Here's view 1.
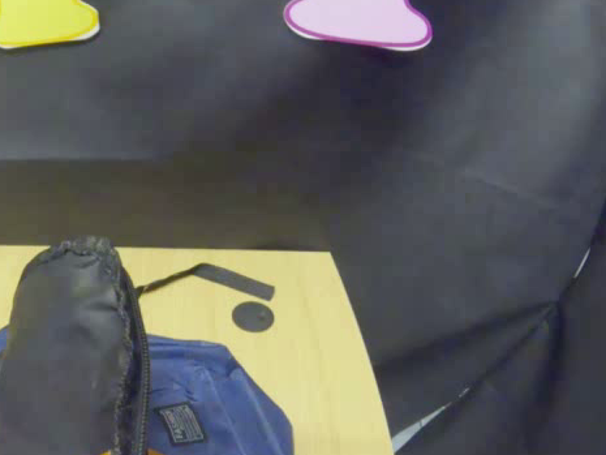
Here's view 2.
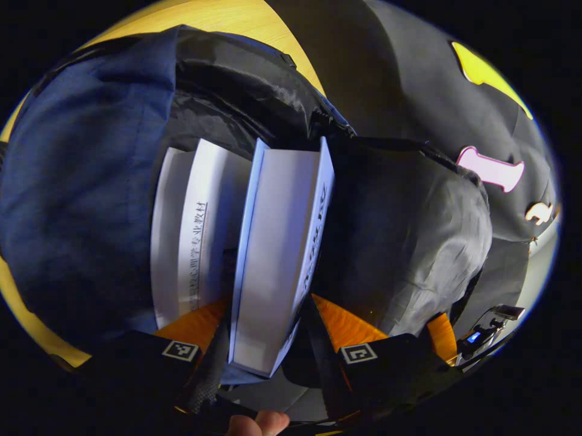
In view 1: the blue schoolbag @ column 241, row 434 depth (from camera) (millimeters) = 354
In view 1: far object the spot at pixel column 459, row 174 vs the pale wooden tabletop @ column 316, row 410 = spot at pixel column 459, row 174
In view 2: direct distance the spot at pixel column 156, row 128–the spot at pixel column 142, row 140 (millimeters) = 13
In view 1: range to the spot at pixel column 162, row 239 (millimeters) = 632
